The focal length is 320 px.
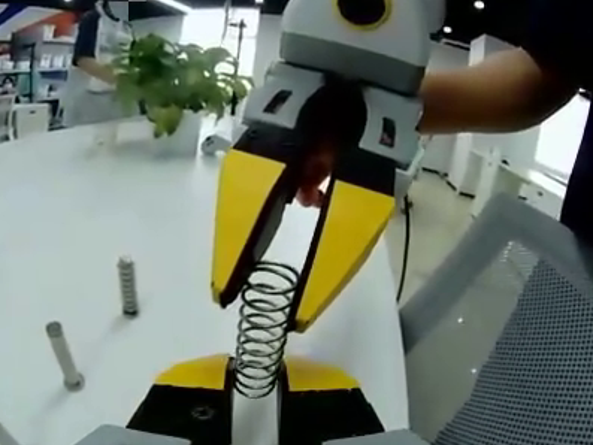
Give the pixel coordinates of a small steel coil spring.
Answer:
(263,330)

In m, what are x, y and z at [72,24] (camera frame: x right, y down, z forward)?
(-3.566, -3.235, 3.419)

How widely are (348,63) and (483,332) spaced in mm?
266

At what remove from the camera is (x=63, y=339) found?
14.6 cm

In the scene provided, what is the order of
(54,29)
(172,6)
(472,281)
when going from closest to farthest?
(472,281) < (54,29) < (172,6)

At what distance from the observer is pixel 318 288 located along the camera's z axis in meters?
0.08

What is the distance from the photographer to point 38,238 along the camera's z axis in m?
0.31

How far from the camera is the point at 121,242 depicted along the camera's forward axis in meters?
0.35

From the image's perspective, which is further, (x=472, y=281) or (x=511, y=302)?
(x=472, y=281)

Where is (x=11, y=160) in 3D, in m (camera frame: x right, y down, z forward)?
(-0.751, -0.159, 0.572)

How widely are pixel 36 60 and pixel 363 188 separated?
4.45 meters

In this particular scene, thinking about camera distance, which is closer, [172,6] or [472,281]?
[472,281]

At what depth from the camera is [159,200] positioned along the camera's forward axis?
0.49 meters

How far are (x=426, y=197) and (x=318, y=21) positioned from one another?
4.34 metres

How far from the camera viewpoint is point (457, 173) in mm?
4564

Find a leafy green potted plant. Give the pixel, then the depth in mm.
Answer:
(175,79), 687 mm

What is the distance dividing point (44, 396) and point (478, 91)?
0.46 m

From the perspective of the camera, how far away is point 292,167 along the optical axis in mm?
104

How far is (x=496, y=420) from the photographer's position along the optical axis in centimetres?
15.9
